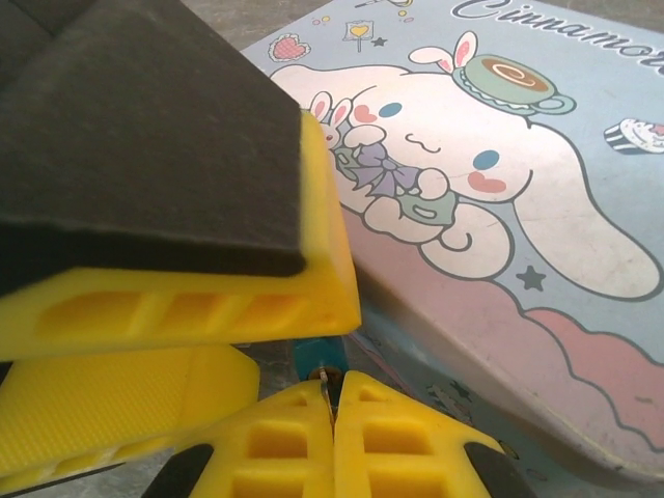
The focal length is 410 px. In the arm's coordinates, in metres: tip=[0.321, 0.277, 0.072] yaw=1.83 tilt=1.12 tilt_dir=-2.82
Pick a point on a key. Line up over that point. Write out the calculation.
Key: at (324, 375)
Spot straight below the gripper: (337, 398)
Gap right in the image ≈ -0.002 m
Gap up in the image ≈ 0.004 m
Image right, in the arm's axes = (cos(yaw), sin(yaw)) = (cos(1.83), sin(1.83)) = (-0.256, 0.967)
Image up, in the arm's axes = (-sin(yaw), cos(yaw)) = (-0.967, -0.256)
Move = gap right × image right + gap up × image up = -0.002 × (-0.256, 0.967) + 0.004 × (-0.967, -0.256) = (-0.003, -0.003) m
Target = tip + move = (0.321, 0.277) + (-0.003, -0.003) = (0.318, 0.274) m
Distance to move = √((-0.003)² + (-0.003)²) = 0.004 m
Already lined up (within 0.02 m)? 0.004 < 0.02, so yes
